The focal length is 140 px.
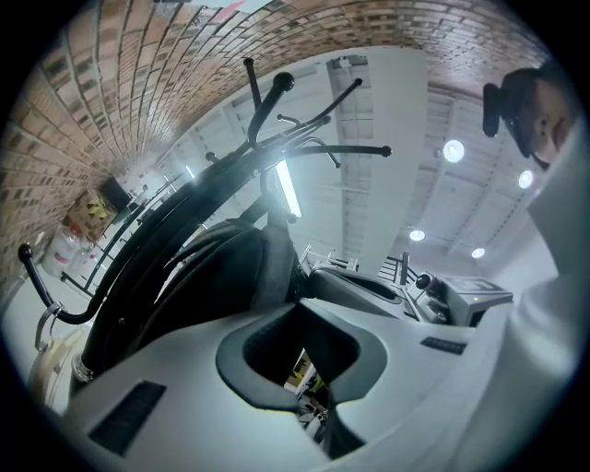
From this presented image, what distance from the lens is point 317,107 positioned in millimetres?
1126

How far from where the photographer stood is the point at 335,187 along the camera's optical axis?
177.4cm

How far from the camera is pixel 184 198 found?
12.6 centimetres

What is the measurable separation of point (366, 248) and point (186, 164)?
14.422 feet

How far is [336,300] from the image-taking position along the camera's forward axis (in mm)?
106

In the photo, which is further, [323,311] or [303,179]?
[303,179]

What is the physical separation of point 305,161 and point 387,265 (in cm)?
361.1

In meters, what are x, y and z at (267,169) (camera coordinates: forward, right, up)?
(0.208, -0.046, 0.103)

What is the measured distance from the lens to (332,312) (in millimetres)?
79

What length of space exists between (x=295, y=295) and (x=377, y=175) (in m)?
1.413

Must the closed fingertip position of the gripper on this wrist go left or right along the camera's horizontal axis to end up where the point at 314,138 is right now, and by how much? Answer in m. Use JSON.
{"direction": "right", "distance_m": 0.041}

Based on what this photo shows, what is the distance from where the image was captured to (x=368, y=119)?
1020 millimetres

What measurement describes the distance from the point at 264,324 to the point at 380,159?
1.398 m

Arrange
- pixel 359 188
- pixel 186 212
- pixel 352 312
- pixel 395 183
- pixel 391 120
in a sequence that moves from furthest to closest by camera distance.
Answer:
pixel 359 188
pixel 395 183
pixel 391 120
pixel 186 212
pixel 352 312

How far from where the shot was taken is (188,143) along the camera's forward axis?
2216 millimetres

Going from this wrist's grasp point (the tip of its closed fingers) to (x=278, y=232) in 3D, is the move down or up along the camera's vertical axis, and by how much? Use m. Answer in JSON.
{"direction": "up", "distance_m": 0.055}

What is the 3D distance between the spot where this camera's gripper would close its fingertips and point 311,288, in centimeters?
1.9

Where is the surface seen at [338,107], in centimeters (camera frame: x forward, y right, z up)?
(105.8, 41.7, 124.9)

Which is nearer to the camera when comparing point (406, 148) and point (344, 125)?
point (406, 148)

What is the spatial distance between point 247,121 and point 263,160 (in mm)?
2124

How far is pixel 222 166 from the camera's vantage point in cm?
16.0

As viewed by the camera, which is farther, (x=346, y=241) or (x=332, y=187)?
(x=346, y=241)

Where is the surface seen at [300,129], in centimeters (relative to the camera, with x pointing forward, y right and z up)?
(25.2, 0.8, 22.0)

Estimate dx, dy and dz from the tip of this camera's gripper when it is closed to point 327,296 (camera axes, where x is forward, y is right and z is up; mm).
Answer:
(2, 19, -1)

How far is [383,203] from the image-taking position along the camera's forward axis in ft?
4.285

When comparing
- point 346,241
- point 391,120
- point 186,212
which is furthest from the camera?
point 346,241

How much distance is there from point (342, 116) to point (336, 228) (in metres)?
1.723
